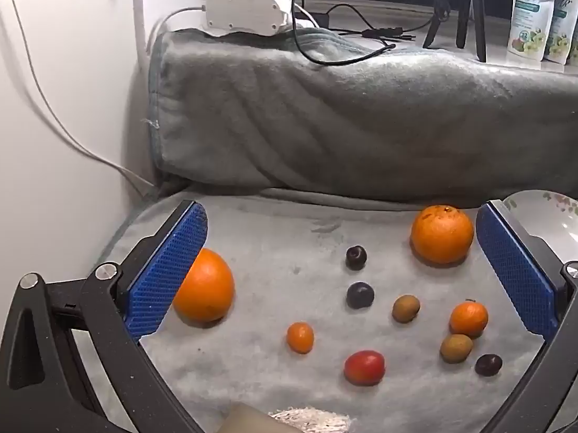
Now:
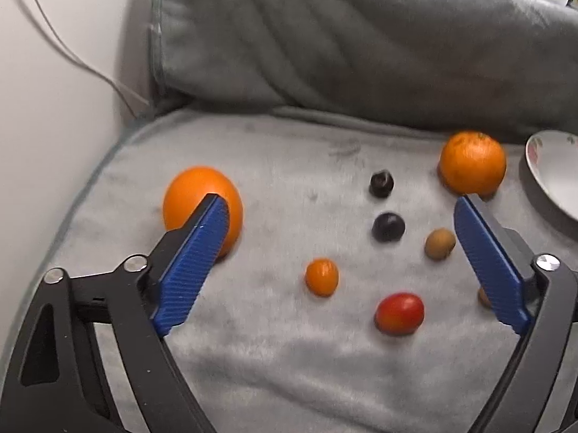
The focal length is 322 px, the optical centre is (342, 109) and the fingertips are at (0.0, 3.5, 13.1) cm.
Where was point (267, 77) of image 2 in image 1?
[256, 162]
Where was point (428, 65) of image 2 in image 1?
[397, 147]
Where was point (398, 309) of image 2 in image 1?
[361, 365]
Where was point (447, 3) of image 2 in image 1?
[409, 91]
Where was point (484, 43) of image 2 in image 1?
[448, 122]
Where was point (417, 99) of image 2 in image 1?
[391, 177]
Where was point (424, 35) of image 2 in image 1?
[390, 122]
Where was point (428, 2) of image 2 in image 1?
[391, 92]
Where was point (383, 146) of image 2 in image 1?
[362, 221]
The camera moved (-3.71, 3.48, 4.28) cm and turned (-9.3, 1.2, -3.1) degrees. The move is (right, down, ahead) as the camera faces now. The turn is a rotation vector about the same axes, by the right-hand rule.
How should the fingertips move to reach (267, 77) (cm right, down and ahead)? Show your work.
Same point in image 1: (256, 162)
Lens distortion: too large to triangulate
Estimated depth ≈ 37.1 cm
Right of the camera = (x - centre x) × depth / focal length = (267 - 342) × 37.1 / 322 = -8.6 cm
Down from the camera = (y - centre y) × depth / focal length = (77 - 109) × 37.1 / 322 = -3.7 cm
Offset = (right, down, depth) - fingertips = (-8.6, -3.7, 37.1) - (0.0, 3.5, 13.1) = (-8.6, -7.2, 24.0) cm
Would closing now pinch that exact spot? no
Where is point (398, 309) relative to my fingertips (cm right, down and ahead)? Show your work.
Same point in image 1: (361, 365)
Lens distortion: too large to triangulate
Estimated depth ≈ 18.1 cm
Right of the camera ≈ 3.7 cm
Down from the camera ≈ 13.3 cm
Offset = (right, down, depth) - fingertips = (3.7, 13.3, 18.1) - (0.0, 3.5, 13.1) = (3.7, 9.8, 5.0) cm
Would closing now pinch that exact spot? no
